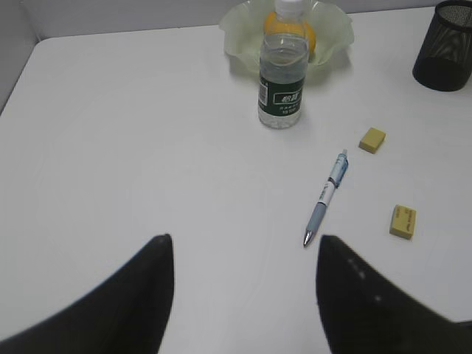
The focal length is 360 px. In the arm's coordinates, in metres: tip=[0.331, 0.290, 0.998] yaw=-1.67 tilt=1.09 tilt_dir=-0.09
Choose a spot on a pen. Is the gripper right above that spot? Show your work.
Pen: pixel (340, 167)
Going straight down, the gripper lands: below the image
Offset right in the image ≈ 0.120 m
Offset up in the image ≈ 0.234 m
Image right, in the arm's axes = (cos(yaw), sin(yaw)) = (cos(-1.67), sin(-1.67)) = (-0.099, -0.995)
Image up, in the arm's axes = (-sin(yaw), cos(yaw)) = (0.995, -0.099)
Move = offset right × image right + offset up × image up = 0.120 × (-0.099, -0.995) + 0.234 × (0.995, -0.099) = (0.221, -0.143) m
Target = tip + move = (0.331, 0.290) + (0.221, -0.143) = (0.552, 0.147) m
Distance to move = √(0.221² + (-0.143)²) = 0.263 m
Lined up (within 0.02 m)? 0.263 ≥ 0.02, so no
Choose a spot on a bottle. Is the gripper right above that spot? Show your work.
Bottle: pixel (285, 47)
Going straight down, the gripper lands: below the image
Offset right in the image ≈ 0.050 m
Offset up in the image ≈ 0.322 m
Image right, in the arm's axes = (cos(yaw), sin(yaw)) = (cos(-1.67), sin(-1.67)) = (-0.099, -0.995)
Image up, in the arm's axes = (-sin(yaw), cos(yaw)) = (0.995, -0.099)
Move = offset right × image right + offset up × image up = 0.050 × (-0.099, -0.995) + 0.322 × (0.995, -0.099) = (0.315, -0.082) m
Target = tip + move = (0.331, 0.290) + (0.315, -0.082) = (0.646, 0.208) m
Distance to move = √(0.315² + (-0.082)²) = 0.325 m
Lined up (within 0.02 m)? 0.325 ≥ 0.02, so no
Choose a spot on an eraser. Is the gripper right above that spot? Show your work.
Eraser: pixel (374, 136)
Going straight down, the gripper lands: below the image
Offset right in the image ≈ 0.172 m
Offset up in the image ≈ 0.282 m
Image right, in the arm's axes = (cos(yaw), sin(yaw)) = (cos(-1.67), sin(-1.67)) = (-0.099, -0.995)
Image up, in the arm's axes = (-sin(yaw), cos(yaw)) = (0.995, -0.099)
Move = offset right × image right + offset up × image up = 0.172 × (-0.099, -0.995) + 0.282 × (0.995, -0.099) = (0.264, -0.199) m
Target = tip + move = (0.331, 0.290) + (0.264, -0.199) = (0.595, 0.091) m
Distance to move = √(0.264² + (-0.199)²) = 0.331 m
Lined up (within 0.02 m)? 0.331 ≥ 0.02, so no
